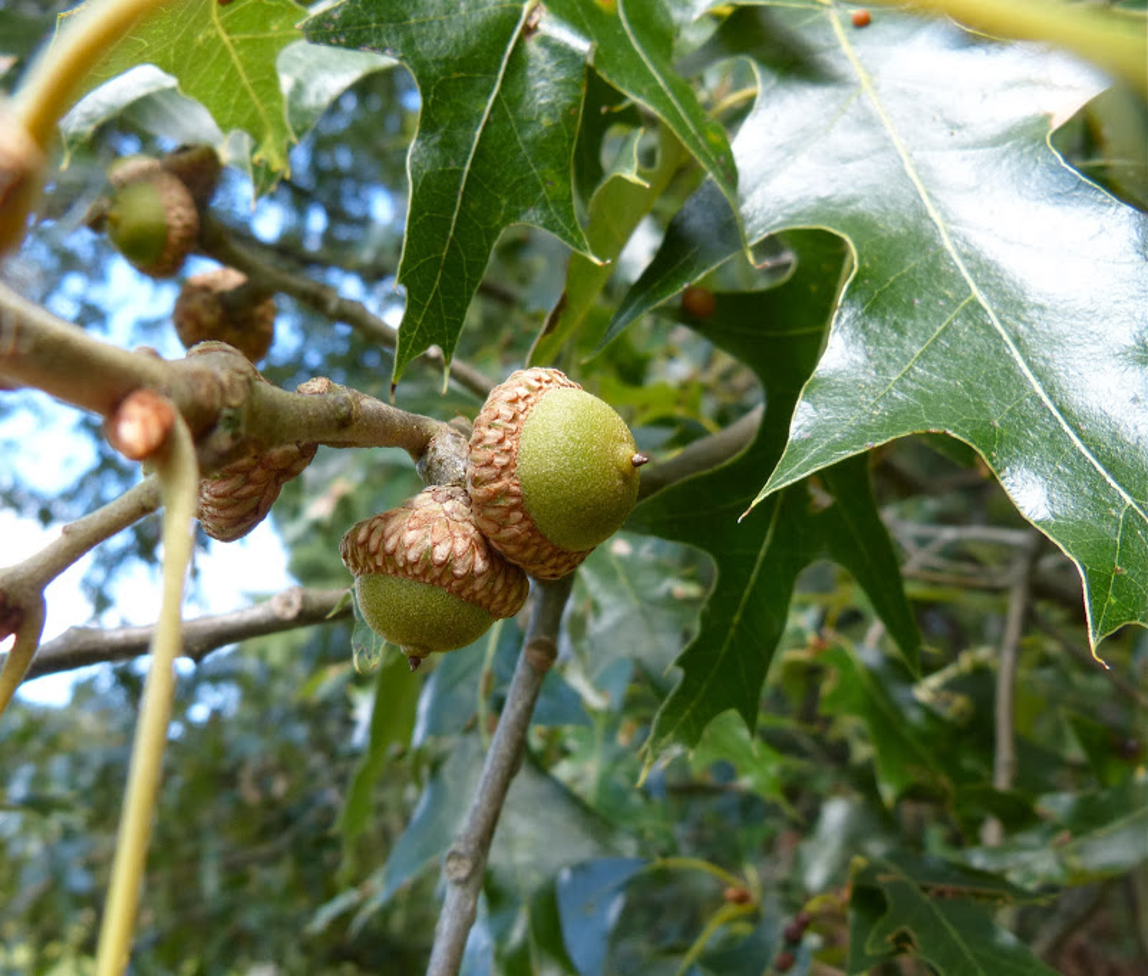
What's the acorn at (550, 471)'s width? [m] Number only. 0.017
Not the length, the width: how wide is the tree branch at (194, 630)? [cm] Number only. 0.4
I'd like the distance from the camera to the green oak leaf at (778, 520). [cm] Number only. 16.3
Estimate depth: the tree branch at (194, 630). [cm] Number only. 14.8
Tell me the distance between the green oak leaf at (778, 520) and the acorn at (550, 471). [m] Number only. 0.047
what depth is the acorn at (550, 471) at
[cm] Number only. 12.3
